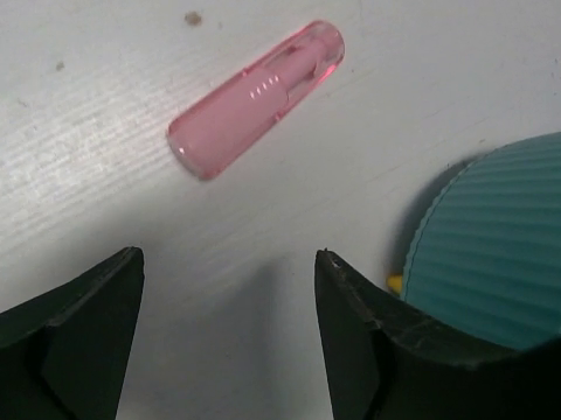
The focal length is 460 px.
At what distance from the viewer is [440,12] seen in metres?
0.221

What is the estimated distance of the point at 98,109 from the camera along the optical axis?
17.1 cm

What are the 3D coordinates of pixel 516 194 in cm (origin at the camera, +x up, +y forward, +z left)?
(0.5, 15.7, -7.7)

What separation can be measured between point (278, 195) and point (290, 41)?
0.065 m

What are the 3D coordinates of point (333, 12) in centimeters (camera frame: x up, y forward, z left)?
(8.7, 20.3, -2.3)

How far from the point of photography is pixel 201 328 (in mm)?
187

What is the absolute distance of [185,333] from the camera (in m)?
0.185

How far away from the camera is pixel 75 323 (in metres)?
0.090

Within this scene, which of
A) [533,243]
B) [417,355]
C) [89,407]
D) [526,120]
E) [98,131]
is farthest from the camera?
[526,120]

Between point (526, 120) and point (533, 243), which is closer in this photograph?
point (533, 243)

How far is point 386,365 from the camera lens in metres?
0.075

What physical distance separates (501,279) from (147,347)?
13.0 cm

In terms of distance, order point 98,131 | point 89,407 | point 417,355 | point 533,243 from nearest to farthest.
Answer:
1. point 417,355
2. point 89,407
3. point 533,243
4. point 98,131

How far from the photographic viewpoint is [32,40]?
0.533 ft

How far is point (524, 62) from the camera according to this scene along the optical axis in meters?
0.239

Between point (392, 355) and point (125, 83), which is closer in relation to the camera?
point (392, 355)

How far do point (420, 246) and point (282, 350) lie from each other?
0.073 meters

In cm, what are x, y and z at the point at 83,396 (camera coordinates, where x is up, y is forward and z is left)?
(-4.0, 9.5, 4.2)

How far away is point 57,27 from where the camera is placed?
165 millimetres

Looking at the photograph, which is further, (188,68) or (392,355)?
(188,68)

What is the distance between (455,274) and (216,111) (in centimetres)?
10.6

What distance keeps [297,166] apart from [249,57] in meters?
0.050

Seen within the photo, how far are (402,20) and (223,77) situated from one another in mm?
90
